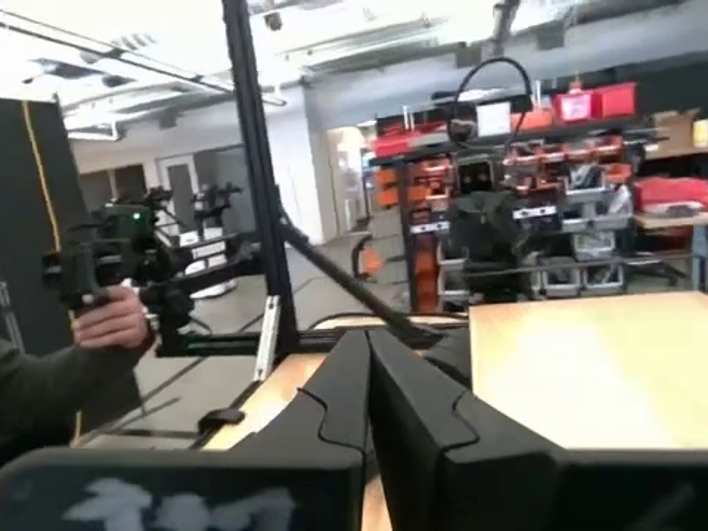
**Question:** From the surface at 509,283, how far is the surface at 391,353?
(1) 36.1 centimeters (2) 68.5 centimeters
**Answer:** (2) 68.5 centimeters

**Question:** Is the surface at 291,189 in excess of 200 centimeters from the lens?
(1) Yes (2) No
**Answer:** (1) Yes

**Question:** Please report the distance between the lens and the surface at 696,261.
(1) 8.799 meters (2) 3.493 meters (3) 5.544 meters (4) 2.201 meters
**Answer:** (4) 2.201 meters

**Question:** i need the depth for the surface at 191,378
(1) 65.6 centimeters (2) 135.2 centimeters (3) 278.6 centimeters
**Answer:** (3) 278.6 centimeters

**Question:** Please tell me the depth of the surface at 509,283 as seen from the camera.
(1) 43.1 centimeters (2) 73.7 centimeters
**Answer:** (2) 73.7 centimeters

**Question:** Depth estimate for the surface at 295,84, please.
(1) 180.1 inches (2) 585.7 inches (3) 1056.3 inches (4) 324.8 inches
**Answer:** (1) 180.1 inches

